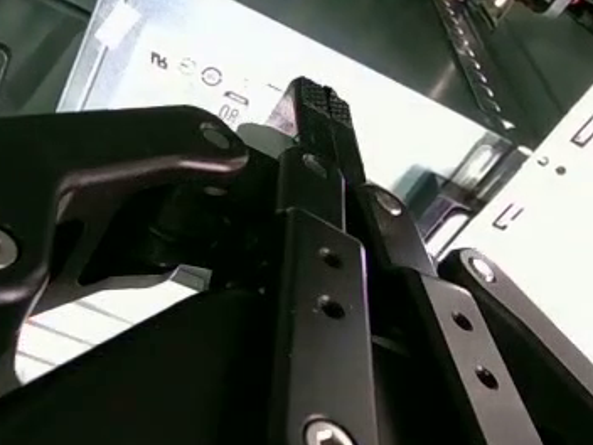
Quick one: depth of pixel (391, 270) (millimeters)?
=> ~107 mm
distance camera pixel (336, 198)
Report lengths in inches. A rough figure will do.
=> ~5 in
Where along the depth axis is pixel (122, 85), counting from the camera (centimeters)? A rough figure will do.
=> ~21 cm
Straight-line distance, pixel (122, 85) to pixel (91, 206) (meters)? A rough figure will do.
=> ~0.13 m
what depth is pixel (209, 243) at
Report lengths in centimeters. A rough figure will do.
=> ~11 cm
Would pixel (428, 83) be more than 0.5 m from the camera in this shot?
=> no
